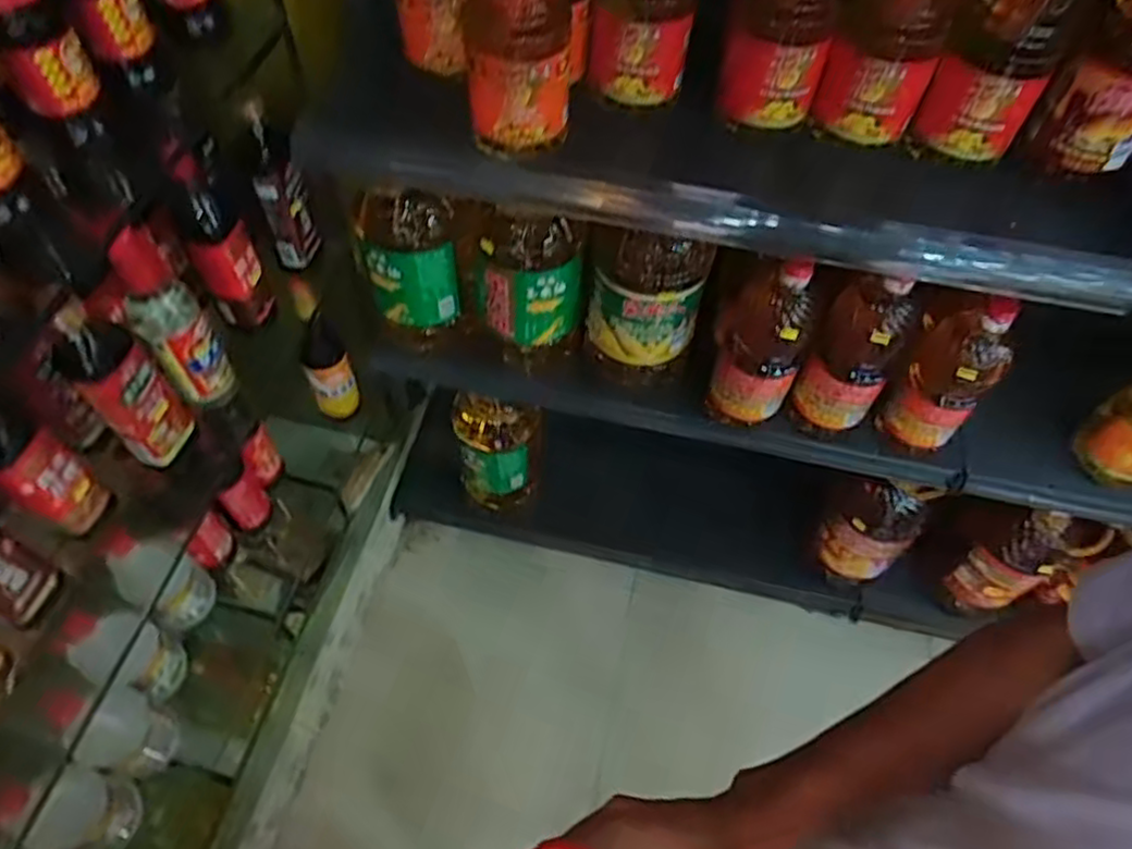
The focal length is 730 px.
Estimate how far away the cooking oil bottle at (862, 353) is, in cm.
93.3
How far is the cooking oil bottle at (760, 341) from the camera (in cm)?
95.1
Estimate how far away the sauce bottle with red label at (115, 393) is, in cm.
72.5
